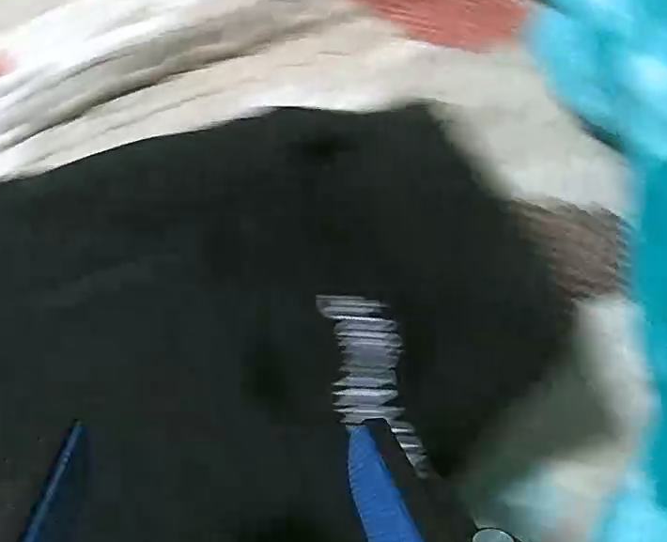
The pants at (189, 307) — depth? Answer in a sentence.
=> Relative to the camera, the pants at (189, 307) sit at a depth of 0.203 m.
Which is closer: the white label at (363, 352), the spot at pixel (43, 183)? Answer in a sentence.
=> Measured from the camera, the closer of the white label at (363, 352) and the spot at pixel (43, 183) is the white label at (363, 352).
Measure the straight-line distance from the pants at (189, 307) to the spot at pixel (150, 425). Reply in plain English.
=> Straight-line distance, the pants at (189, 307) to the spot at pixel (150, 425): 0.045 m.
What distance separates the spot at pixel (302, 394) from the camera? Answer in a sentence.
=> The camera sees the spot at pixel (302, 394) at a depth of 0.182 m.
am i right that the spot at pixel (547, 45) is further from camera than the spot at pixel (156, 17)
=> Nope.
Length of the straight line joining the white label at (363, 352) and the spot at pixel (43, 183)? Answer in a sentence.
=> The distance of the white label at (363, 352) from the spot at pixel (43, 183) is about 0.163 m.
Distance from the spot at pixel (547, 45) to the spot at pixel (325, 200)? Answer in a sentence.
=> The spot at pixel (547, 45) lies at a distance from the spot at pixel (325, 200) of about 0.124 m.
